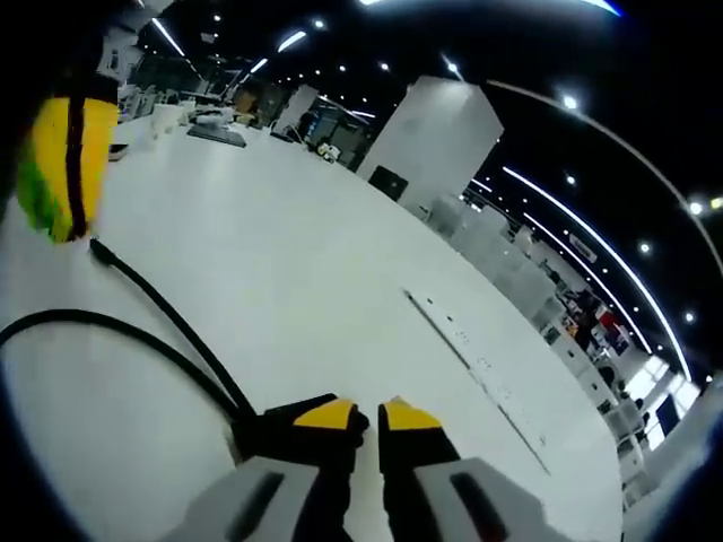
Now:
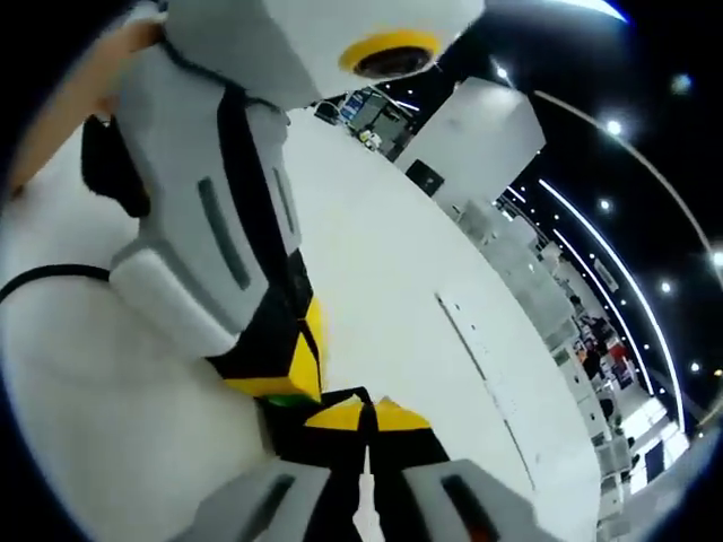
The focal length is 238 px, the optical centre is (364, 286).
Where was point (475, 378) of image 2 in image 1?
[457, 367]
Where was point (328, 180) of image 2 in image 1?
[285, 196]
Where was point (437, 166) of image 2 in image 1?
[398, 170]
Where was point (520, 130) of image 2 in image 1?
[476, 121]
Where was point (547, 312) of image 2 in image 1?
[528, 293]
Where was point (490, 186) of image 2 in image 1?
[454, 181]
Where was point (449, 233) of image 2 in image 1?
[416, 232]
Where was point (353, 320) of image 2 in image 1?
[316, 327]
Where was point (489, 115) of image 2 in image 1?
[444, 111]
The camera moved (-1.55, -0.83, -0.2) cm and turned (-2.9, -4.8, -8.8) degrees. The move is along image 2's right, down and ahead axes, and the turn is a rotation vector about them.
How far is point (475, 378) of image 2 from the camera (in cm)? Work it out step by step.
Match in image 1: (457, 367)
Lens distortion: too large to triangulate
Depth: about 21.3 cm
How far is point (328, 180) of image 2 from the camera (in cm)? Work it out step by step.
Match in image 1: (285, 196)
Lens distortion: too large to triangulate
Depth: about 35.5 cm
